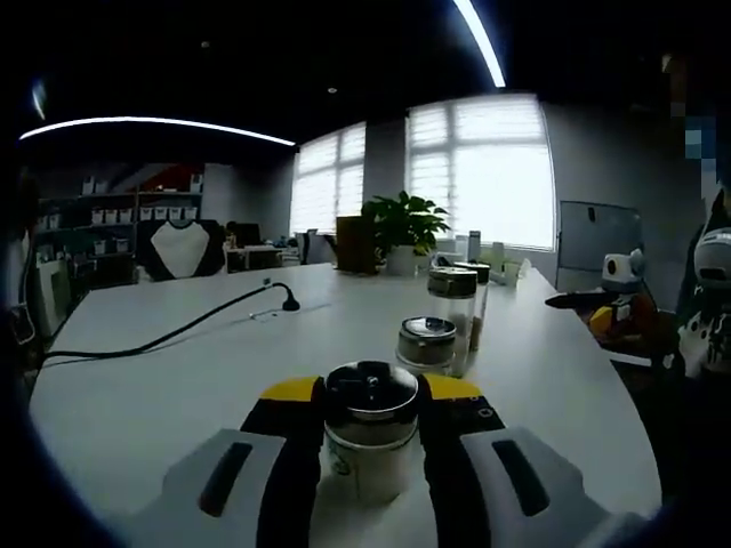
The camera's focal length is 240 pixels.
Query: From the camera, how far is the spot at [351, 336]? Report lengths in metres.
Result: 0.37 m from the camera.
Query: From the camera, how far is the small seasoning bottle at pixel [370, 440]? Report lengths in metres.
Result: 0.09 m from the camera.
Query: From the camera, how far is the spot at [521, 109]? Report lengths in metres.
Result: 1.75 m from the camera.
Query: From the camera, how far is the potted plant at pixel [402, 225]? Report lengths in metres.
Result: 0.98 m from the camera.
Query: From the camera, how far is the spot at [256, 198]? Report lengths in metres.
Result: 4.49 m from the camera.
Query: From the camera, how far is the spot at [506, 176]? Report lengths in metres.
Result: 2.01 m from the camera.
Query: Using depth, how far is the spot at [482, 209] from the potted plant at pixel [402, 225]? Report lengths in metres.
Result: Straight line: 1.64 m.
